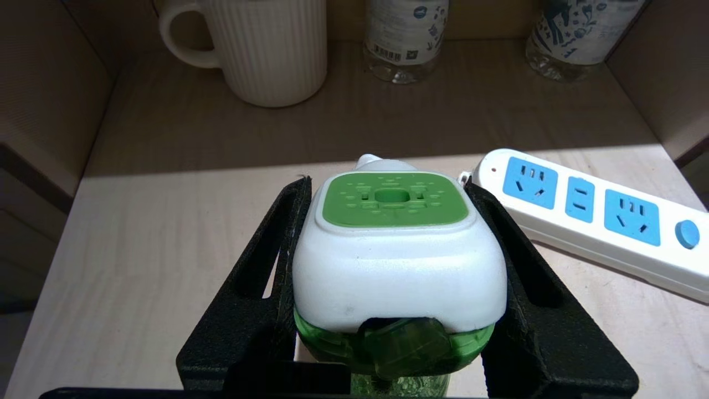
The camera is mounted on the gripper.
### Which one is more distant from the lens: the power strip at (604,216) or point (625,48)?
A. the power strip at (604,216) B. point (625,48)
B. point (625,48)

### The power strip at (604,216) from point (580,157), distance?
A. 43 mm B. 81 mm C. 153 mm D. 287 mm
B. 81 mm

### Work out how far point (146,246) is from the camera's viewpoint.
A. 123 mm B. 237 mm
B. 237 mm

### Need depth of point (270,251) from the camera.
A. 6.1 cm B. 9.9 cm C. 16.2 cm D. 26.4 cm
B. 9.9 cm

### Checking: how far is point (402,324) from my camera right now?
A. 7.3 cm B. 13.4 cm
A. 7.3 cm

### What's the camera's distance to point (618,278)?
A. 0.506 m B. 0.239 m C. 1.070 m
B. 0.239 m

